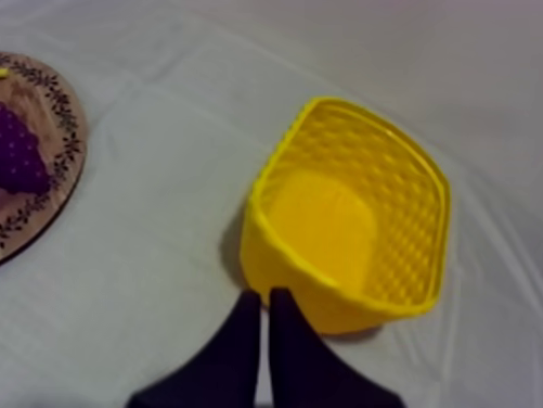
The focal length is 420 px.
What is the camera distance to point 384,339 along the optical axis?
0.409 m

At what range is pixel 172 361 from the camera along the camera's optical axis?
32.3 cm

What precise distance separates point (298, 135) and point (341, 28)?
233 mm

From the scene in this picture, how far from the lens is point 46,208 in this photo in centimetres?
34.0

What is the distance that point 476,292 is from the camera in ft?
1.612

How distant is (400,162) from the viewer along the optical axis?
45.0 cm

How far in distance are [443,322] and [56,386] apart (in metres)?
0.405

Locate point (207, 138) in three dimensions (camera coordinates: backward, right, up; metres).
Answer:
(-0.467, -0.072, 0.074)

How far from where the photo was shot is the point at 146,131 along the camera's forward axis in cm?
44.2

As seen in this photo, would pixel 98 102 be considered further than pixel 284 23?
No

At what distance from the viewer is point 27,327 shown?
29.0cm

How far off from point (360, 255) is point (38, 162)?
1.117 feet

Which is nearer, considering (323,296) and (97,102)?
(323,296)

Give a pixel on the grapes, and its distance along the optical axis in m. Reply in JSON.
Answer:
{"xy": [7, 147], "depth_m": 0.321}

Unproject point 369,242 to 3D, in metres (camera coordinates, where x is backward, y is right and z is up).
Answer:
(-0.465, 0.110, -0.043)

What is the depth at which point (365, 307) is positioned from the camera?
0.295 meters

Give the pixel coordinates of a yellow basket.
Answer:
(263,295)

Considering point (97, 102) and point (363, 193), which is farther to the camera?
point (363, 193)

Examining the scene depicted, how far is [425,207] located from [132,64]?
1.279 feet
